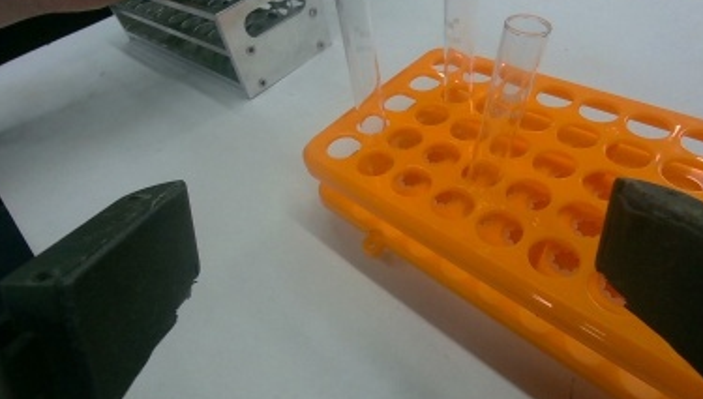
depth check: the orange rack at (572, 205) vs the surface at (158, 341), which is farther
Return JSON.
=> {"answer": "orange rack at (572, 205)"}
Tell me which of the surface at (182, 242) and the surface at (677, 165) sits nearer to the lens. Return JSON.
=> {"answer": "surface at (182, 242)"}
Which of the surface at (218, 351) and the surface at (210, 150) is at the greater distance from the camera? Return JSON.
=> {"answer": "surface at (210, 150)"}
